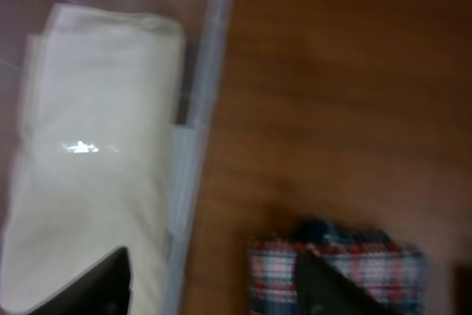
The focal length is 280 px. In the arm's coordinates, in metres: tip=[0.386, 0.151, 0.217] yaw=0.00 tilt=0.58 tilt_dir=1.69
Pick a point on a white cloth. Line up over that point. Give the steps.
White cloth: at (86, 206)
Going straight down, the gripper lands at: (235, 216)
Offset right in the image ~ -0.152 m
Offset up in the image ~ 0.010 m
Image right, in the arm's axes = (cos(yaw), sin(yaw)) = (cos(0.00), sin(0.00)) = (1.000, 0.000)
Image up, in the arm's axes = (-sin(yaw), cos(yaw)) = (0.000, 1.000)
Move = offset right * image right + offset up * image up = -0.152 * (1.000, 0.000) + 0.010 * (0.000, 1.000) = (-0.152, 0.010) m
Goal = tip + move = (0.386, 0.151) + (-0.152, 0.010) = (0.234, 0.161) m
Distance to move = sqrt((-0.152)**2 + 0.010**2) = 0.152 m
Lined up to begin with (within 0.02 m)? 0.152 >= 0.02, so no
